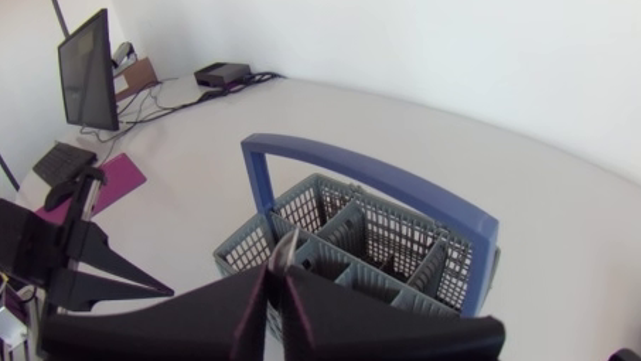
Camera distance of the spot at (345, 62)?
The camera is 829 millimeters from the spot at (345, 62).
Determine the distance from the spot at (378, 125) to the spot at (133, 128).
That's roughly 813 millimeters.
Seen from the camera, which is farther off, the basket at (370, 252) or the spot at (378, 125)?
Looks like the spot at (378, 125).
Which of the spot at (115, 121) or the spot at (337, 224) is the shorter distance from the camera?
Should be the spot at (337, 224).
Let me know whether the spot at (382, 75) is farther from the camera than 500 millimeters. (Y/N)
Y
